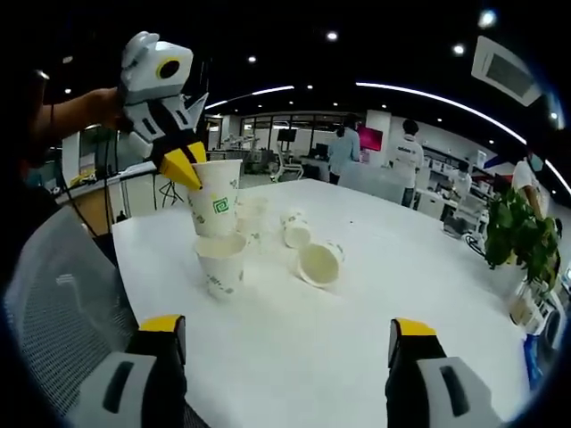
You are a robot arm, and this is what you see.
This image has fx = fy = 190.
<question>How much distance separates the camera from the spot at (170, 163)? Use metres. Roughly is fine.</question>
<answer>Looks like 0.15 m.</answer>
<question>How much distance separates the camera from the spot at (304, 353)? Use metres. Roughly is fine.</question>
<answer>Looks like 0.18 m.</answer>
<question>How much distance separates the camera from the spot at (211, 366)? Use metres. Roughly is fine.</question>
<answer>Looks like 0.15 m.</answer>
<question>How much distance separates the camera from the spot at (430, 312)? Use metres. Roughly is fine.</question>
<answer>Looks like 0.24 m.</answer>
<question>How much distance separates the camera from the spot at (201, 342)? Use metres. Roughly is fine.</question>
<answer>Looks like 0.18 m.</answer>
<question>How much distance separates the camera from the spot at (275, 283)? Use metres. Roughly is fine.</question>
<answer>Looks like 0.30 m.</answer>
